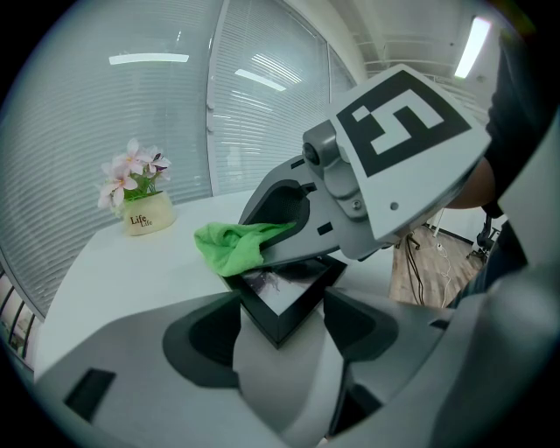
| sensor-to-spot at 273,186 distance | 133 millimeters. |
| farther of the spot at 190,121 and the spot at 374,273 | The spot at 190,121. |
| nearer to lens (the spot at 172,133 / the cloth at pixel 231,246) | The cloth at pixel 231,246. |
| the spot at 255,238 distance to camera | 126 millimeters. |
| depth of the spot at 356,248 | 88 millimeters. |
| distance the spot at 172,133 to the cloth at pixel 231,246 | 535 millimeters. |
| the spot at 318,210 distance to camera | 110 millimeters. |
